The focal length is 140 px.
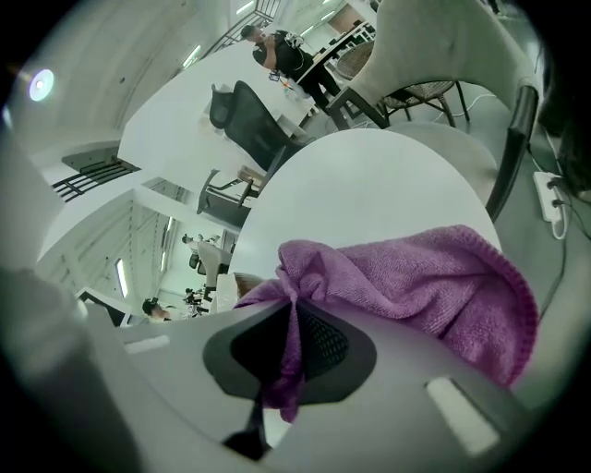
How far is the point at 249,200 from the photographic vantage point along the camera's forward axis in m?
2.02

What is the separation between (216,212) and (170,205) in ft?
3.52

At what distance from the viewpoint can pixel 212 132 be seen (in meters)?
2.20

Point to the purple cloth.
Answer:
(415,277)

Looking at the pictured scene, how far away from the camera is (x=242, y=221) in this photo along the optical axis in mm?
2113

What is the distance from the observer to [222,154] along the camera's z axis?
2505 mm

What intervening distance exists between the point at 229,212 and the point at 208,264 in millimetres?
1176

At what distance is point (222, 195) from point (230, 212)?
273mm

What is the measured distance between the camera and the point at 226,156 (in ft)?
8.39

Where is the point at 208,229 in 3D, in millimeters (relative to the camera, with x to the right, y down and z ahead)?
(-1567, -75, 2383)

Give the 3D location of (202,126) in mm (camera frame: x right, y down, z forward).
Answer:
(-1763, -2112, 2069)

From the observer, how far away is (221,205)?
6.206ft

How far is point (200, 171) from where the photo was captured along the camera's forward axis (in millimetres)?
2564

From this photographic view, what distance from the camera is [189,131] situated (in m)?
2.04

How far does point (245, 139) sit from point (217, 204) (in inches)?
52.18
